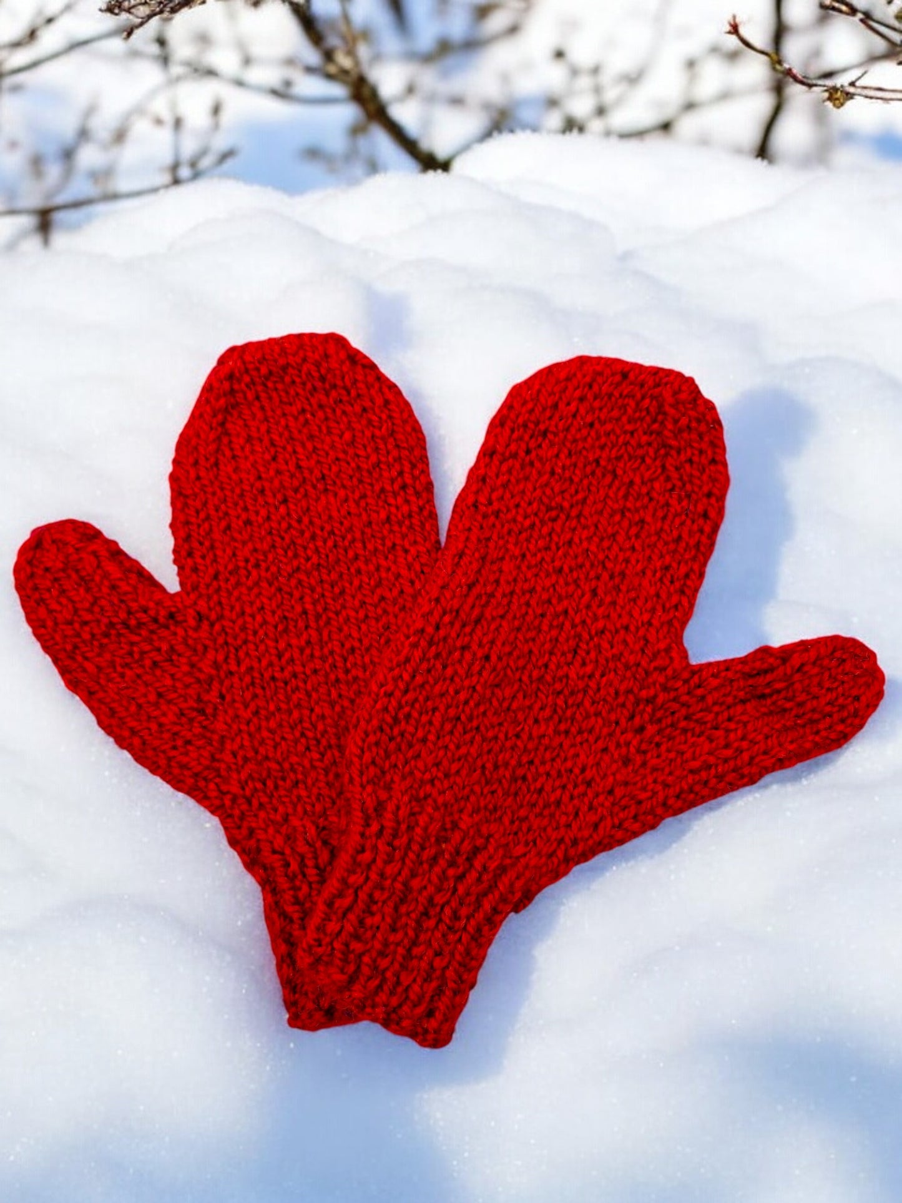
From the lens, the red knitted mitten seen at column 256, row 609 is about 58.8 cm away.
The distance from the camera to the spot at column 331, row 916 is 55.1 cm.
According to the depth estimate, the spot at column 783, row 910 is 57.5 cm from the camera.
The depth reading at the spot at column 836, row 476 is 65.8 cm.
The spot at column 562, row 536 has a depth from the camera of 60.2 cm.
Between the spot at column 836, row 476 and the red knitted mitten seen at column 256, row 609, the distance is 23.7 cm.
